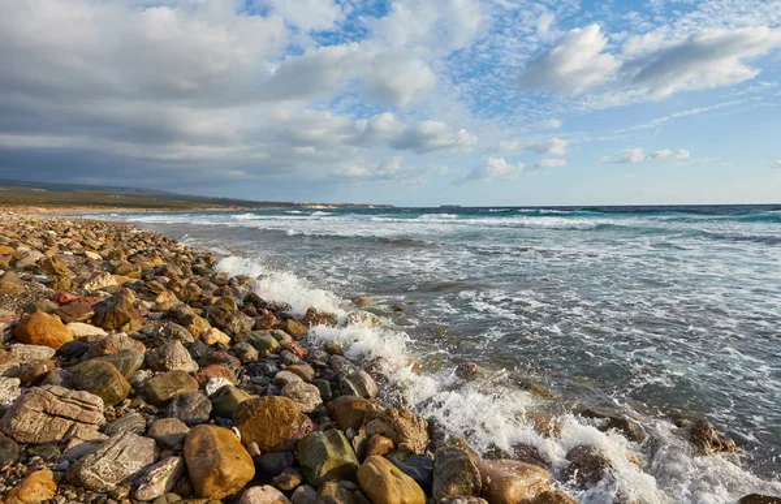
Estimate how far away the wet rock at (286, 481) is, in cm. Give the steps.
Opposite edges: (275, 487), (298, 470)
True size ~ 19.8 cm
Size in the image = sqrt((298 - 275)**2 + (487 - 470)**2) = 29 px
Focal length ~ 410 px
Depth = focal length * true size / size in the image = 410 * 19.8 / 29 = 279.9 cm
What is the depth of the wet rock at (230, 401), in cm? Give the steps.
Opposite edges: (214, 416), (241, 389)
True size ~ 33.5 cm
Size in the image = sqrt((241 - 214)**2 + (416 - 389)**2) = 38 px
Depth = focal length * true size / size in the image = 410 * 33.5 / 38 = 361.4 cm
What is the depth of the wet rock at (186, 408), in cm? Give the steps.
Opposite edges: (166, 408), (212, 408)
True size ~ 38.6 cm
Size in the image = 212 - 166 = 46 px
Depth = focal length * true size / size in the image = 410 * 38.6 / 46 = 344.0 cm
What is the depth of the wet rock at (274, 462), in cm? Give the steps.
Opposite edges: (255, 465), (294, 459)
True size ~ 29.8 cm
Size in the image = sqrt((294 - 255)**2 + (465 - 459)**2) = 39 px
Depth = focal length * true size / size in the image = 410 * 29.8 / 39 = 313.3 cm
